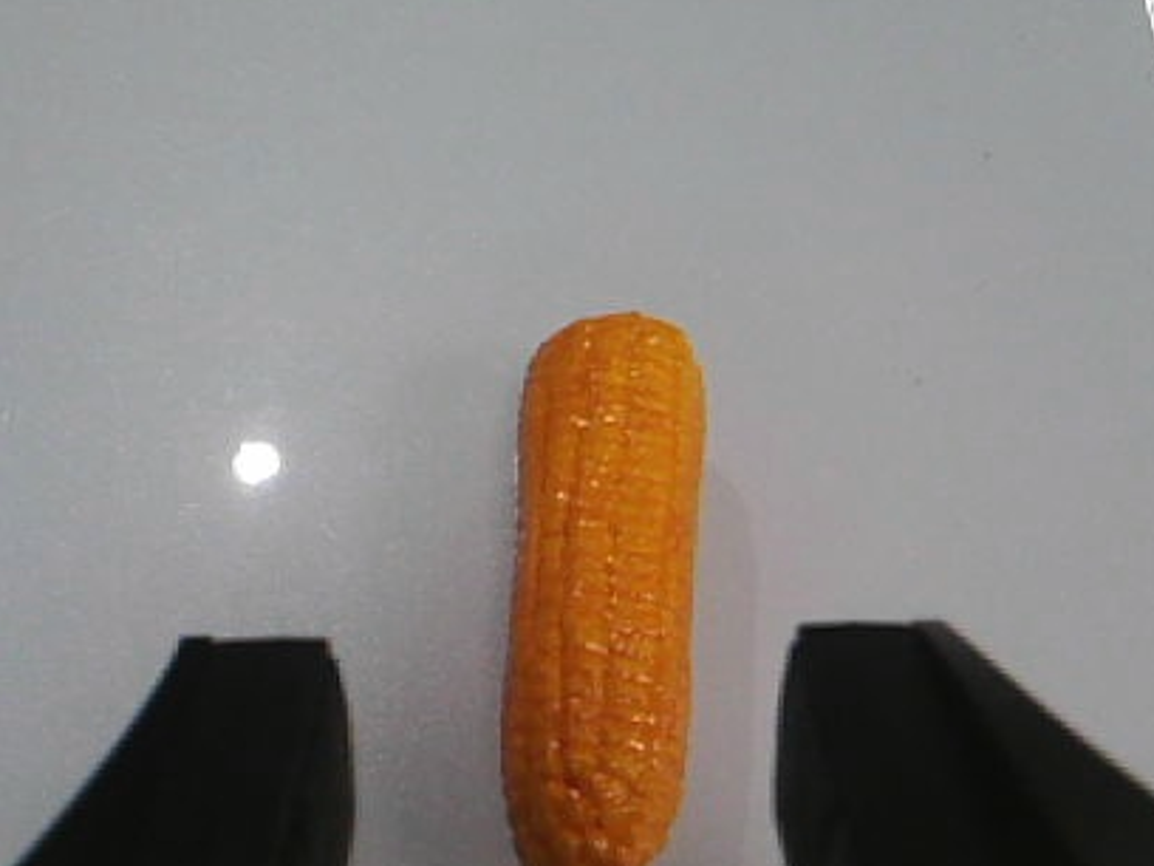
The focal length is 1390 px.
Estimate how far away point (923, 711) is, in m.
0.101
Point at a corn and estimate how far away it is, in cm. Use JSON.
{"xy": [612, 403], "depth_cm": 31.1}
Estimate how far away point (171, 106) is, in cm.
43.4
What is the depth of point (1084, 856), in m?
0.081
